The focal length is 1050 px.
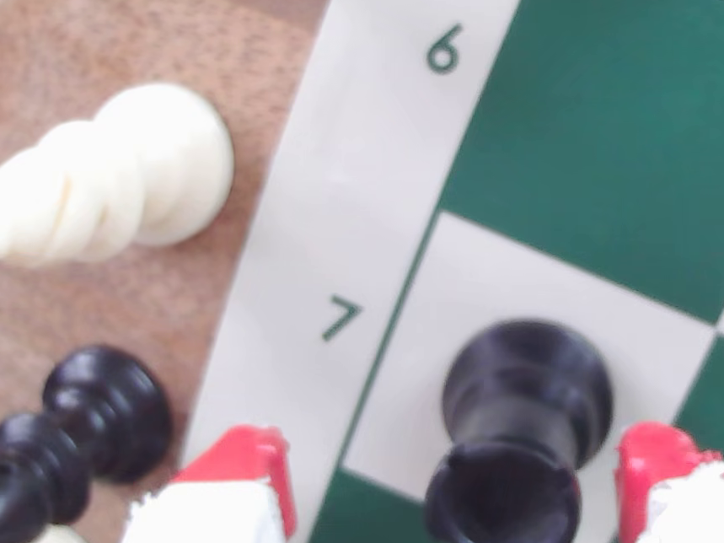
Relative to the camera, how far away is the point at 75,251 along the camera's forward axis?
0.335ft

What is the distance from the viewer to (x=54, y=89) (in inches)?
5.26

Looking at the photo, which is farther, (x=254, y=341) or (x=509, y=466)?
(x=254, y=341)

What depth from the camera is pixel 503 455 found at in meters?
0.100

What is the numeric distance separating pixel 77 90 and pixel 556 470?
0.262 feet

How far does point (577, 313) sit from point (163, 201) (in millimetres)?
52

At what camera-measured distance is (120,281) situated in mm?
138

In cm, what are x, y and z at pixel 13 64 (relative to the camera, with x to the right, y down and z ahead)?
(-5.0, -2.8, 13.4)

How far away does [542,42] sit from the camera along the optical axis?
0.383ft

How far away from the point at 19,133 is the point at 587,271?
0.079 meters

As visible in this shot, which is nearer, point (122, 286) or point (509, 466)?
point (509, 466)

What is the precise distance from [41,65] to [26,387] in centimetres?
4.8

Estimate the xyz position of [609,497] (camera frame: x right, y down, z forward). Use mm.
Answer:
(31, 29, 128)

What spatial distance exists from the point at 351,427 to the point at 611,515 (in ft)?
0.117

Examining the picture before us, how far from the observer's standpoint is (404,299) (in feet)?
0.422

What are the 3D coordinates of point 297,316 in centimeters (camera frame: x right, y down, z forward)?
(-0.8, 0.6, 13.2)

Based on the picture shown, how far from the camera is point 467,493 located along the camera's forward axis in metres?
0.100

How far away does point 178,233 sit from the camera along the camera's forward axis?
128mm

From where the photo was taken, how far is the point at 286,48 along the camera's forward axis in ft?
0.410

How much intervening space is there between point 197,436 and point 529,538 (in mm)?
57
